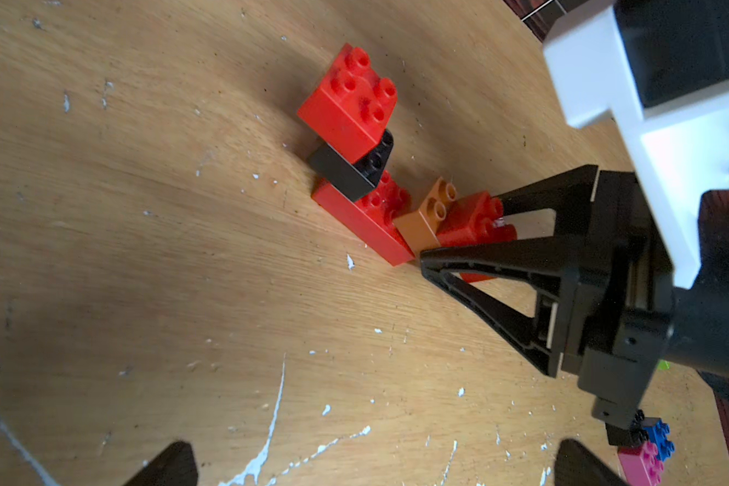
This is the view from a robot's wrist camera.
Prompt: Lateral shift needed to align the end effector with the orange-brown brick at 417,225? (in cm)
Response: 2.7cm right.

Prompt: In this picture, how far from the camera is the orange-brown brick at 417,225? (in cm)
Response: 19.2cm.

